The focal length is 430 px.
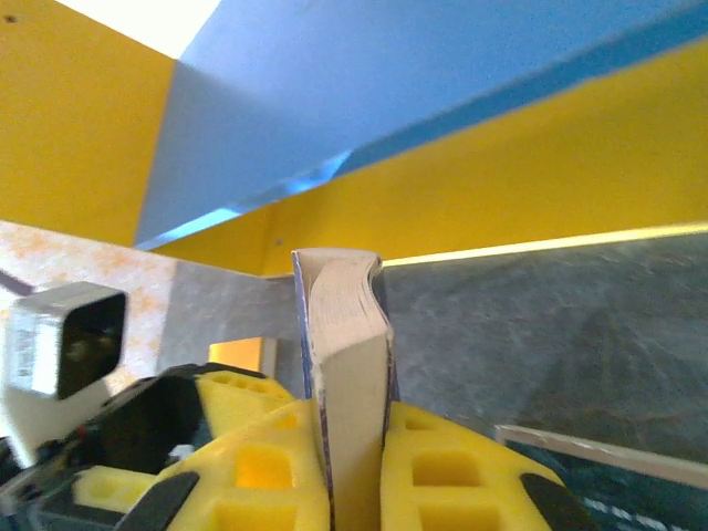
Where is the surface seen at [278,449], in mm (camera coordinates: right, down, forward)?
(-13, 31, 70)

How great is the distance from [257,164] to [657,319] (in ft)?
0.661

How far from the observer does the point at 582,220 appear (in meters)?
0.217

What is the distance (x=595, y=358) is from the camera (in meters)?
0.209

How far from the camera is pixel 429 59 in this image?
0.131 meters

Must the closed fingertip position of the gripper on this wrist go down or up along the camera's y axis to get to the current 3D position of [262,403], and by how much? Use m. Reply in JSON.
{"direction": "down", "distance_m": 0.041}

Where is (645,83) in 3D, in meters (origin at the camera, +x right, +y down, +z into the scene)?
(0.139, -0.086, 0.207)

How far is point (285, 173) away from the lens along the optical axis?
0.190m

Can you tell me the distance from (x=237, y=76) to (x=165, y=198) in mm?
124

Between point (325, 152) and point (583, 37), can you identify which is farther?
point (325, 152)

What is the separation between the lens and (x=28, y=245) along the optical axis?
688mm

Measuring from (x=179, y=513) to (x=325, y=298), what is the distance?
0.043 m

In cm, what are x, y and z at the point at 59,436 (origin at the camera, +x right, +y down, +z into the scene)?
(-13.8, 8.1, 19.8)

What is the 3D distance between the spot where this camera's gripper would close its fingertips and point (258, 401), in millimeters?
155

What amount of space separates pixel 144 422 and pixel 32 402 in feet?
0.171

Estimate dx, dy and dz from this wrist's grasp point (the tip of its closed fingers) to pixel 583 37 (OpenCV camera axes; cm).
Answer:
(4.9, -8.4, 0.0)

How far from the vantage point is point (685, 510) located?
0.555 ft

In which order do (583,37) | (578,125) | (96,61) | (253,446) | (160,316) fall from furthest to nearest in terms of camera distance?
(160,316) > (96,61) > (578,125) > (583,37) > (253,446)

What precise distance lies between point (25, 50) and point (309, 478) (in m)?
0.449

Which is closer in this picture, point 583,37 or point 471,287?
point 583,37

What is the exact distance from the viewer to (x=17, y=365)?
0.177 m

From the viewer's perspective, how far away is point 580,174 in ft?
0.732

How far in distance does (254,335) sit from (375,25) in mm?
384

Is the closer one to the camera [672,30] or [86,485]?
[672,30]

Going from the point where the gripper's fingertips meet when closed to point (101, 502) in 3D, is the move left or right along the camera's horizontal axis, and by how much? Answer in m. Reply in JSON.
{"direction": "left", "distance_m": 0.092}

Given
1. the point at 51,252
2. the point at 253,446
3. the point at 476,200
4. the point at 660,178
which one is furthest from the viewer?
the point at 51,252

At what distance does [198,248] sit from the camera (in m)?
0.435
